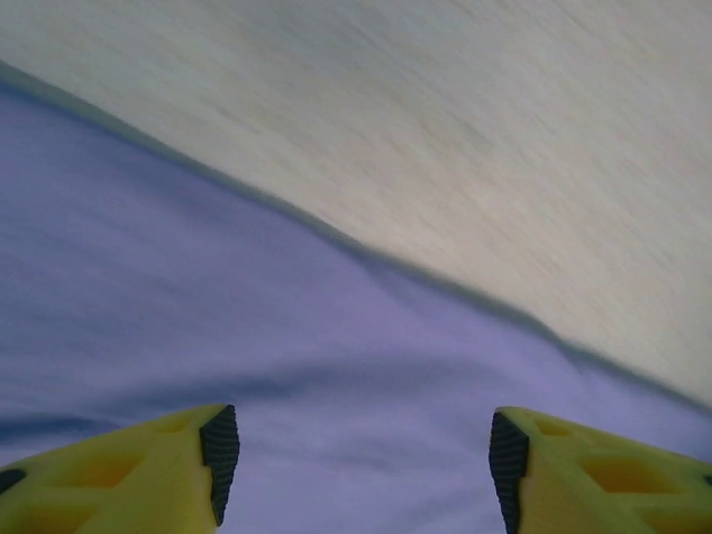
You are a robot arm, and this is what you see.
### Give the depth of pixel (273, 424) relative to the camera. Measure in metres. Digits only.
0.200

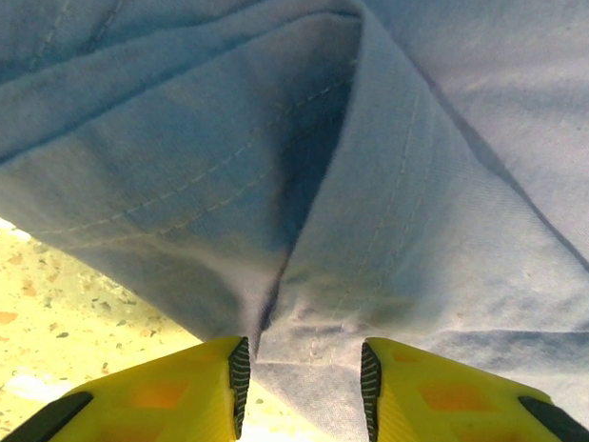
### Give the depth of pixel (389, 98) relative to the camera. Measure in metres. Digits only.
0.080

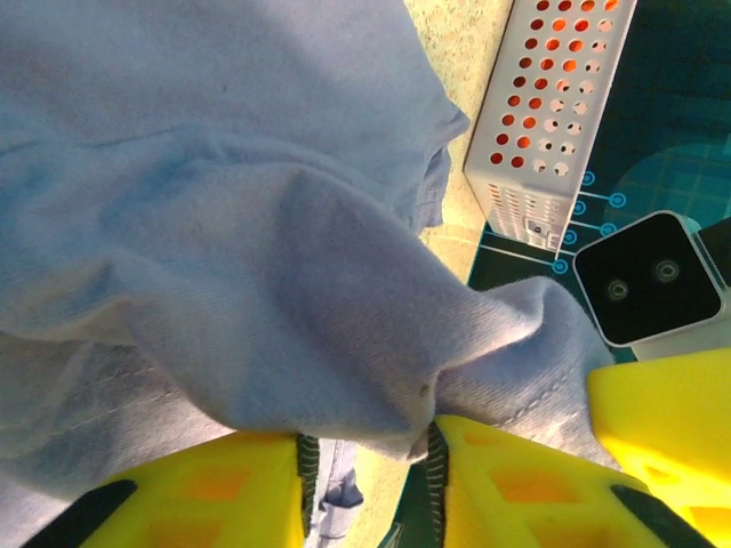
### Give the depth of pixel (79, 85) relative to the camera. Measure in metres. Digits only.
0.076

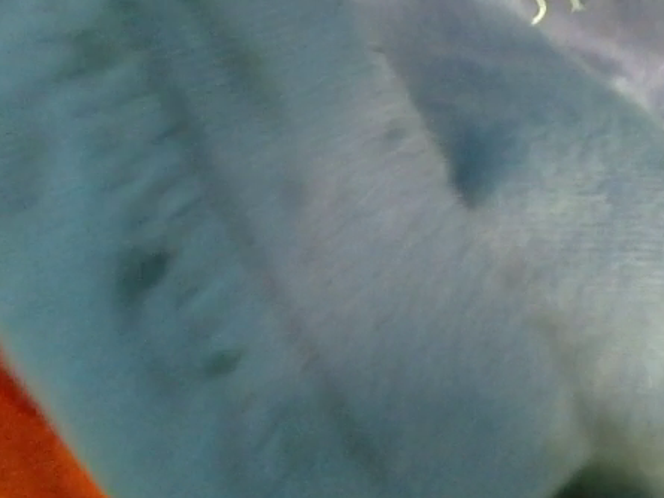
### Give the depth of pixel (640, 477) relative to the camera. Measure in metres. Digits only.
0.067

